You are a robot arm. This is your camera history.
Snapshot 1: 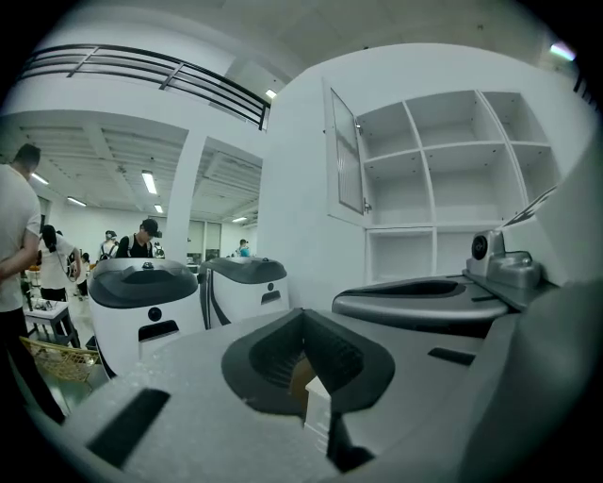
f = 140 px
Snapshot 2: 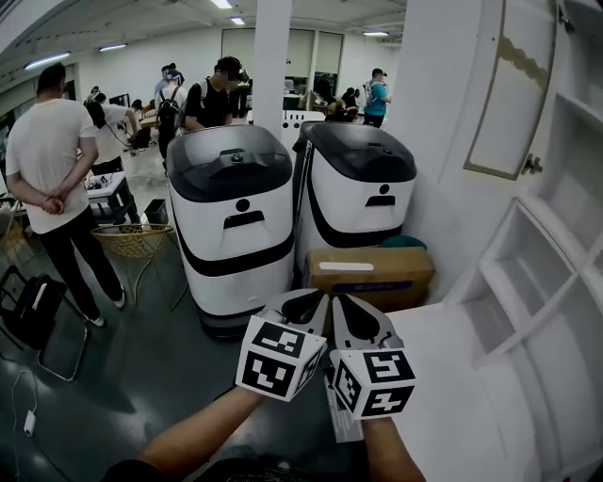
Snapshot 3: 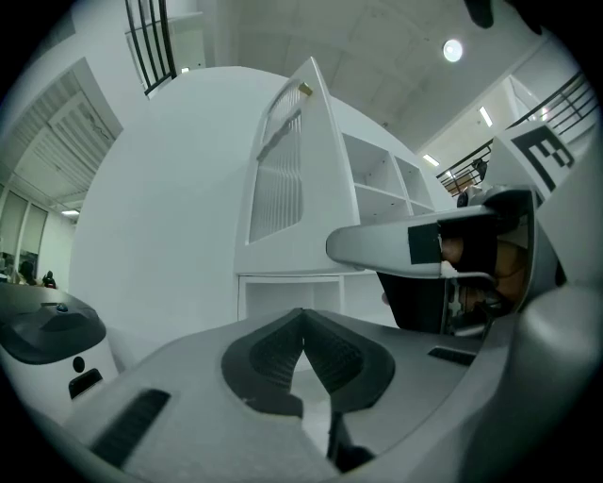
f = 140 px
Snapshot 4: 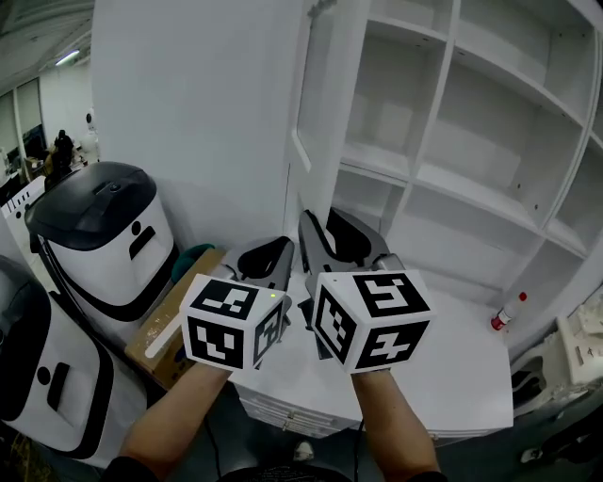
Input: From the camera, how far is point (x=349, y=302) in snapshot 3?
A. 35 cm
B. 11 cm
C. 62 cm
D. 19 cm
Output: C
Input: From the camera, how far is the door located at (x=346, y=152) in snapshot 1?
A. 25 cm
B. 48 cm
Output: B
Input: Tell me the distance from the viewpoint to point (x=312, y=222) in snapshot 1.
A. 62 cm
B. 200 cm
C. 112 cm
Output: C
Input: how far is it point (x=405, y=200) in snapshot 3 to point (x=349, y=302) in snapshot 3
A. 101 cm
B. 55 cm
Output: B
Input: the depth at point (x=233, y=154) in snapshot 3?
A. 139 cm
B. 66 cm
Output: B
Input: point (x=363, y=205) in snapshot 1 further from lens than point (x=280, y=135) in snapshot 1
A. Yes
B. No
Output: B
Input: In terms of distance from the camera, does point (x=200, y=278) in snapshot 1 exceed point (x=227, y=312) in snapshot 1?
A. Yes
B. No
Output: A
